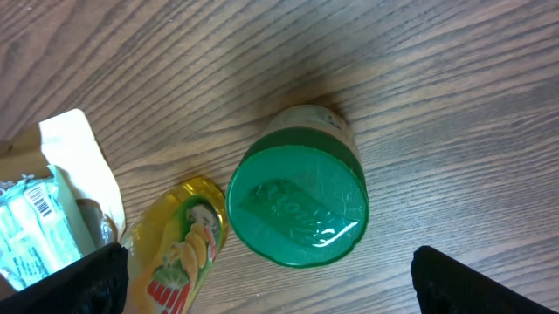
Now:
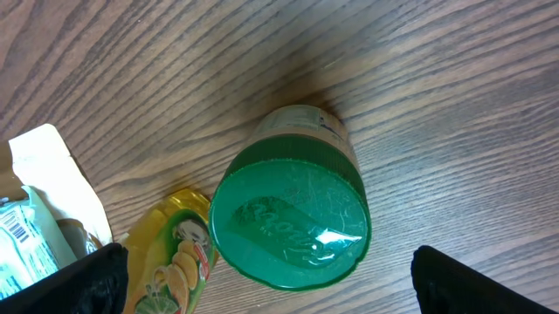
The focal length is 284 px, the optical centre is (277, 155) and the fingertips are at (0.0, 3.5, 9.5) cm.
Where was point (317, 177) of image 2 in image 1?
[324, 163]
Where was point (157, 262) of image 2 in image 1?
[172, 238]
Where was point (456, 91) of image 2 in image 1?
[453, 101]
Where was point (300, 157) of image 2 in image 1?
[310, 145]
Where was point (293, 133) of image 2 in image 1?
[305, 127]
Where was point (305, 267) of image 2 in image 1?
[308, 246]
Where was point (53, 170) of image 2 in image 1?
[78, 152]
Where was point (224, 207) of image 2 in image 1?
[241, 186]
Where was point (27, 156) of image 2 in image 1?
[55, 138]
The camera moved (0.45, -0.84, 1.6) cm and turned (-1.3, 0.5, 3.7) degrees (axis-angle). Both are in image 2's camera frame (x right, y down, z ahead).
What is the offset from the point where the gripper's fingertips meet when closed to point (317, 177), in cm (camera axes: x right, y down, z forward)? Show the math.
In image 1: (324, 163)
Lens distortion: small
Corrected for the turn = (324, 163) rotated by (1.3, -0.5, -3.7) degrees = (322, 154)
Shift in y = 154 - 177 = -23 px
Pixels from centre = 154 - 155 = -1 px
Depth = (focal length * move down - pixels from centre * move ahead) / shift = (284 * (-0.84) - (-1) * 1.6) / (-23) = (-238.56 - (-1.6)) / (-23) = -236.96 / (-23) = 10.3 cm
Right of the camera = (x - centre x) * depth / focal length = (317 - 277) * 10.3 / 284 = 1.5 cm
Down from the camera = (y - centre y) * depth / focal length = (177 - 155) * 10.3 / 284 = 0.8 cm
Offset = (right, down, depth) - fingertips = (1.5, 0.8, 10.3) - (0.0, 3.5, 9.5) = (1.5, -2.7, 0.8) cm
Is that point where the fingertips would close? no
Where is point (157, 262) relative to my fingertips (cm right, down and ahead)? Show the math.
In image 1: (172, 238)
Lens distortion: small
Corrected for the turn = (172, 238) rotated by (1.3, -0.5, -3.7) degrees = (175, 238)
Shift in y = 238 - 262 = -24 px
Pixels from centre = 238 - 155 = 83 px
Depth = (focal length * move down - pixels from centre * move ahead) / shift = (284 * (-0.84) - 83 * 1.6) / (-24) = (-238.56 - 132.8) / (-24) = -371.36 / (-24) = 15.5 cm
Right of the camera = (x - centre x) * depth / focal length = (157 - 277) * 15.5 / 284 = -6.5 cm
Down from the camera = (y - centre y) * depth / focal length = (262 - 155) * 15.5 / 284 = 5.8 cm
Offset = (right, down, depth) - fingertips = (-6.5, 5.8, 15.5) - (0.0, 3.5, 9.5) = (-6.5, 2.3, 6.0) cm
Is that point where the fingertips would close? no
